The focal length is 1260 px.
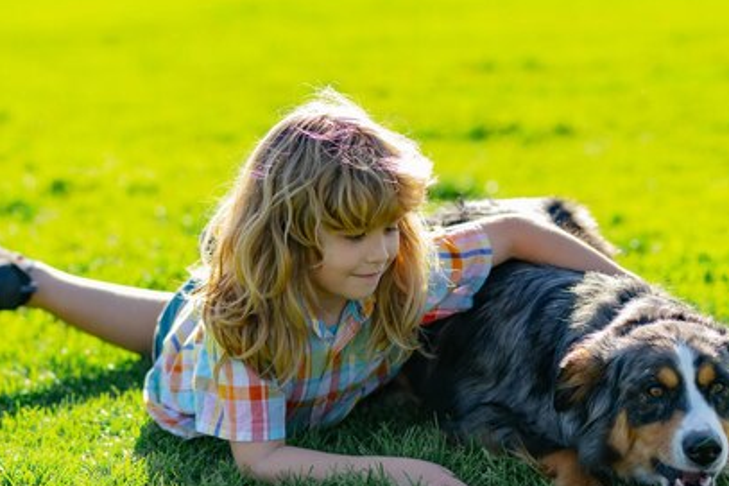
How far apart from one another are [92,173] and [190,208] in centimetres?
206

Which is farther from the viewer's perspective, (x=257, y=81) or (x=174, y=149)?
(x=257, y=81)

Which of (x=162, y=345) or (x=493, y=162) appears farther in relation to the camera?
(x=493, y=162)

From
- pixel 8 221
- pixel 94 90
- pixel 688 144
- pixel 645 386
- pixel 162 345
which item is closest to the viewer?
pixel 645 386

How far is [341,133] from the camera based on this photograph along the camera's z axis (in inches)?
205

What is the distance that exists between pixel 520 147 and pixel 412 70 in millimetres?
4946

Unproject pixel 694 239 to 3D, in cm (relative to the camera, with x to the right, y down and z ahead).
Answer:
(241, -3, 929)

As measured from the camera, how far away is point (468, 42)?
65.4 feet

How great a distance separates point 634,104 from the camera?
14.9 m

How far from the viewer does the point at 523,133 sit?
1364 cm

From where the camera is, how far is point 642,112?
47.4ft

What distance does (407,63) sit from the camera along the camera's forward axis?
1836 cm

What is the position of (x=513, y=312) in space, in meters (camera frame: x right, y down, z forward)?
(0.69, 0.33, 5.93)

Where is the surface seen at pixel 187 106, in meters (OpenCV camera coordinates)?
(-2.26, -1.73, 16.06)

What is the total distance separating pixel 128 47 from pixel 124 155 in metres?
7.90

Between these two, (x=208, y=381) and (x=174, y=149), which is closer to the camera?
(x=208, y=381)

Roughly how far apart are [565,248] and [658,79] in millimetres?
10623

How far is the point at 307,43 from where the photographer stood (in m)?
20.4

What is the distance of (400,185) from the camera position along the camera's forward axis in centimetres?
516

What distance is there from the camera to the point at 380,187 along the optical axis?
5.10m

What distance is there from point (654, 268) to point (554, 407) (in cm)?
324

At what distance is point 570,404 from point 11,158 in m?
9.36

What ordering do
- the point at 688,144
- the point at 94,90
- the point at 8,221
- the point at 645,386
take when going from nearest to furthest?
the point at 645,386
the point at 8,221
the point at 688,144
the point at 94,90
